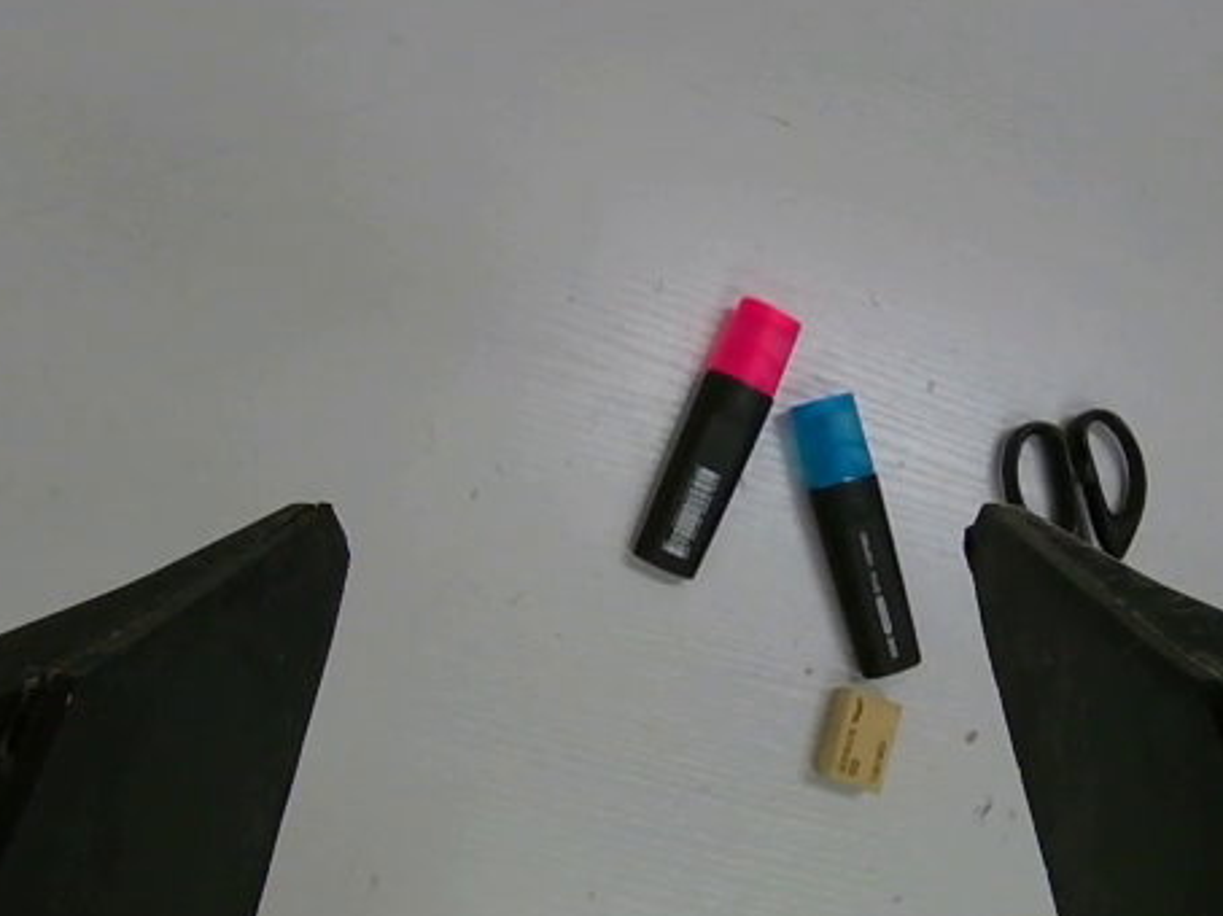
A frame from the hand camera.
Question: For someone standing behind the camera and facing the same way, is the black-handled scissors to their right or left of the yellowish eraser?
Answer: right

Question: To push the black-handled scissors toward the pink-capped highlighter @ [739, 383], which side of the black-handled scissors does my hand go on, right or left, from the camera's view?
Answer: right

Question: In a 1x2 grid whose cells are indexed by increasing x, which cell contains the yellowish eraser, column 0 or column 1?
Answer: column 1

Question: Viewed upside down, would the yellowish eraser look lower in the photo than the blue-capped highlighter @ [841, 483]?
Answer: no

